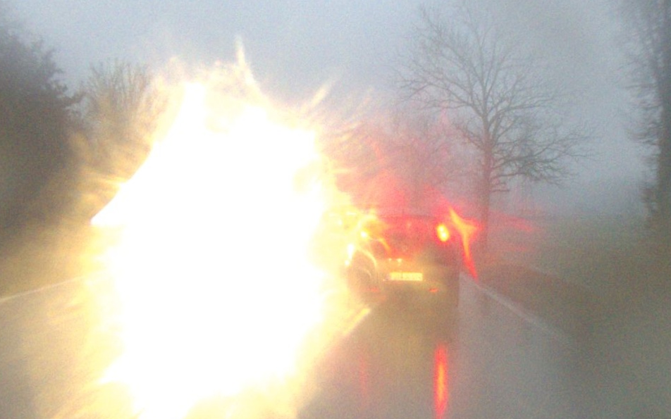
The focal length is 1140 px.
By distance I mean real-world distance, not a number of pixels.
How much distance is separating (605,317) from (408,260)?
280 cm

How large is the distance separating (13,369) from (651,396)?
5.49m

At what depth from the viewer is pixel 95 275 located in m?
23.3

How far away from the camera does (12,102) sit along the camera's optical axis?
39.9 m

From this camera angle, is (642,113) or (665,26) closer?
(665,26)

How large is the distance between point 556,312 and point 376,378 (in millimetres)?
2787

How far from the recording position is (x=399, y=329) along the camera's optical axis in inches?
625

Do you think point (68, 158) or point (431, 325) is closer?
point (431, 325)

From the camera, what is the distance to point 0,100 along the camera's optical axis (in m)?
39.4

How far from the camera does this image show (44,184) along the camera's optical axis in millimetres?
37334

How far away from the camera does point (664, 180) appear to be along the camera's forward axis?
24.4 metres

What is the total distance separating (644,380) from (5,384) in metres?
5.51

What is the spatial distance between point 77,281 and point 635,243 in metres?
12.1

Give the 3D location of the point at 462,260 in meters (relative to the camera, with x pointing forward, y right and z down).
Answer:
(15.74, 1.77, 0.69)

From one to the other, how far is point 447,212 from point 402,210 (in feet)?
2.18

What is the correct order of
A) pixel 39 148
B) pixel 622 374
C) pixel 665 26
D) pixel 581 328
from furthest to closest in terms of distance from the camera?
1. pixel 39 148
2. pixel 665 26
3. pixel 581 328
4. pixel 622 374

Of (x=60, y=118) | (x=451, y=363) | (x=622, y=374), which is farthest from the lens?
(x=60, y=118)

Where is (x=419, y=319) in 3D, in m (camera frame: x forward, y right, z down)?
(15.78, 1.16, 1.45)

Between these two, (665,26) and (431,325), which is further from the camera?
(665,26)

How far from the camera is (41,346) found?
39.8ft

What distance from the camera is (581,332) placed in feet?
46.5

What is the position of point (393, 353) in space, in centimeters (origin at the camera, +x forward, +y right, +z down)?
(1584, 81, 192)

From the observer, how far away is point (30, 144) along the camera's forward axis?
123 ft
